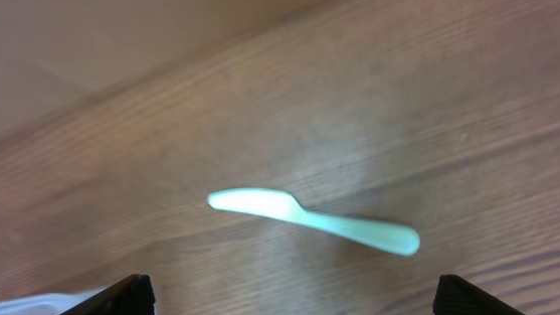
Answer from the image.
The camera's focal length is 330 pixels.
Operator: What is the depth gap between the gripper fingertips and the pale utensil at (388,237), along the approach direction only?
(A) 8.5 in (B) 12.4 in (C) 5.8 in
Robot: C
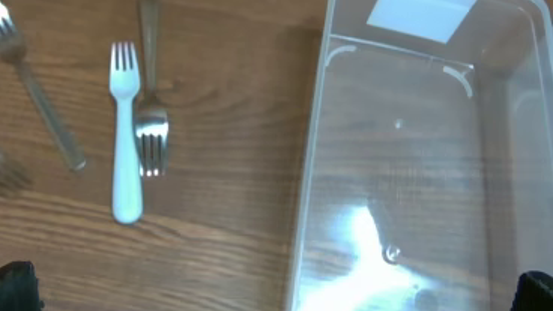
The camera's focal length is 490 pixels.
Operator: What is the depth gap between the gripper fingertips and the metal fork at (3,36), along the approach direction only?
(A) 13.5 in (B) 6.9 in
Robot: A
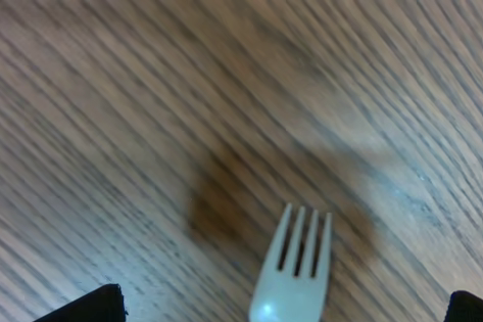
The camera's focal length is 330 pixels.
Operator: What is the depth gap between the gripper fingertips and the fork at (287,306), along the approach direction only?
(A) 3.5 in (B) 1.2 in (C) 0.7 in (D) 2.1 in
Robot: C
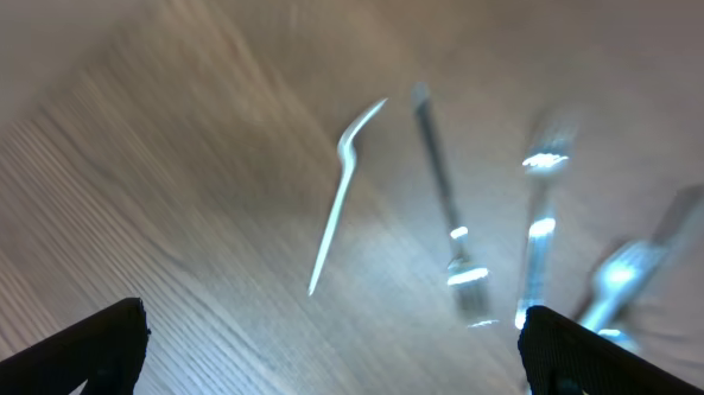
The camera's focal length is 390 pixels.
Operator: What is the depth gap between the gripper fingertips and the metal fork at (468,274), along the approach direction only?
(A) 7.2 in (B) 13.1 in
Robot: A
